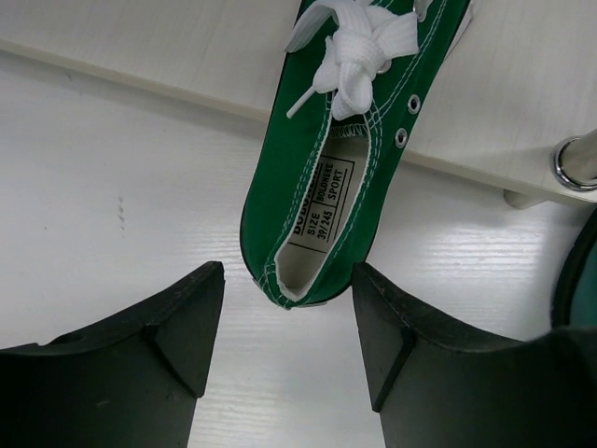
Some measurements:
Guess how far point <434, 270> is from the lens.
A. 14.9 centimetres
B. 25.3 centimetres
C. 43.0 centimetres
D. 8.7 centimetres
B. 25.3 centimetres
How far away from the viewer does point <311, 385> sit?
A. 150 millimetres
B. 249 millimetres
B. 249 millimetres
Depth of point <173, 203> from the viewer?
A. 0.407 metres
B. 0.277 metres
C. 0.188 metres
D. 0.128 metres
B. 0.277 metres
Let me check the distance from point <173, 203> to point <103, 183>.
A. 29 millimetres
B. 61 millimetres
B. 61 millimetres
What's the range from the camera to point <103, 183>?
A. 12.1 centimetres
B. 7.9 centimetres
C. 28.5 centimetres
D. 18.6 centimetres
C. 28.5 centimetres
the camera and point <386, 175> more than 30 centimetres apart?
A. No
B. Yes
A. No
